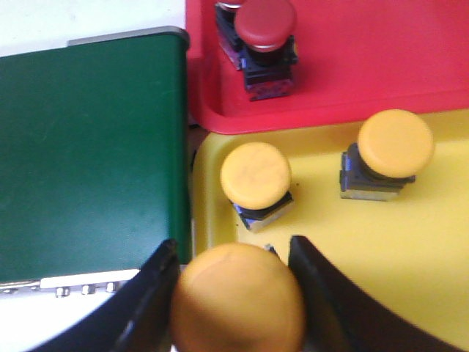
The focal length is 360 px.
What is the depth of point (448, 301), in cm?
23.1
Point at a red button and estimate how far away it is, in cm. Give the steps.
Position in the image: (264, 22)
Edge pixels: (234, 25), (294, 25)
Apparent size = 294 - 234 = 60 px
Actual size: about 3.6 cm
Depth = focal length * actual size / apparent size = 360 * 3.6 / 60 = 21.6 cm
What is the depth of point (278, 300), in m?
0.09
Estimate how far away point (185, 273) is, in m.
0.10
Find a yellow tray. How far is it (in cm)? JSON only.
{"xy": [401, 248], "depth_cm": 24.4}
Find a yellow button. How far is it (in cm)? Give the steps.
Position in the image: (396, 146)
Edge pixels: (395, 109), (395, 177)
Apparent size = 177 - 109 = 68 px
Actual size: about 3.7 cm
Depth = focal length * actual size / apparent size = 360 * 3.7 / 68 = 19.6 cm
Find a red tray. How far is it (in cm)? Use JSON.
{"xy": [375, 55], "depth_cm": 29.5}
